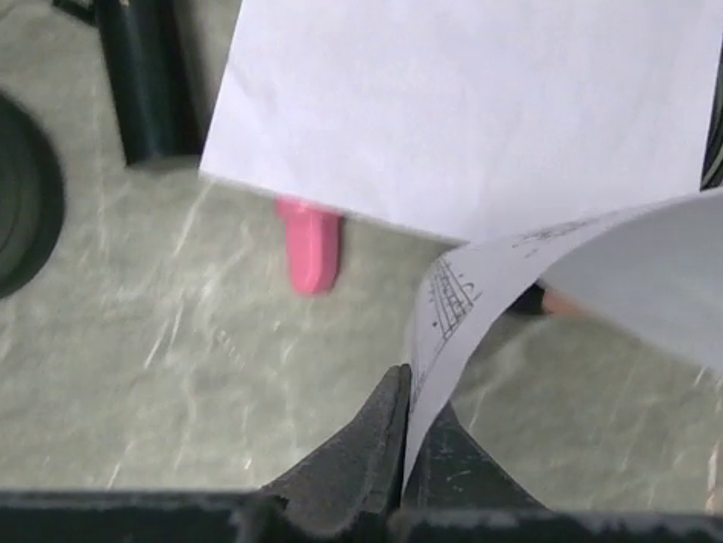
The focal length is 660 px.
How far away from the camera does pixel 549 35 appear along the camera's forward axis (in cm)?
28.8

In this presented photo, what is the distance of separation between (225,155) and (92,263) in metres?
0.108

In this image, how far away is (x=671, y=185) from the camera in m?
0.283

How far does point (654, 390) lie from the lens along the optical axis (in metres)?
0.323

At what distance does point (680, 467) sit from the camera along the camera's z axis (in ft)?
1.058

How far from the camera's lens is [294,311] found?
0.329 m

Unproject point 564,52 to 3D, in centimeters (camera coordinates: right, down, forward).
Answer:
(9.0, -9.7, 28.8)

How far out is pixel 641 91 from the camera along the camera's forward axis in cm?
28.7

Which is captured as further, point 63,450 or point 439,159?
point 63,450

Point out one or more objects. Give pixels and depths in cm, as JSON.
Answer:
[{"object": "black microphone", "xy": [141, 42], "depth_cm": 29.8}, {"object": "flat white page", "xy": [470, 74], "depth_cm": 28.4}, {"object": "pink microphone", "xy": [311, 243], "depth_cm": 30.3}]

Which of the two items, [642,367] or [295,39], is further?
[642,367]

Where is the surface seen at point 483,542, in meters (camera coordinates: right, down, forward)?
(0.006, 0.013, 0.032)

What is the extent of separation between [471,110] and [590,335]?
0.130m

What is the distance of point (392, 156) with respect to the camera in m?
0.278

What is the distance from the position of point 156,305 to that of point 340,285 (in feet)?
0.290

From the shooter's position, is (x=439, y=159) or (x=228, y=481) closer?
(x=439, y=159)

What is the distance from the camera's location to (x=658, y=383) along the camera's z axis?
0.322 meters

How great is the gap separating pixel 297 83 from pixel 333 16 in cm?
3.3
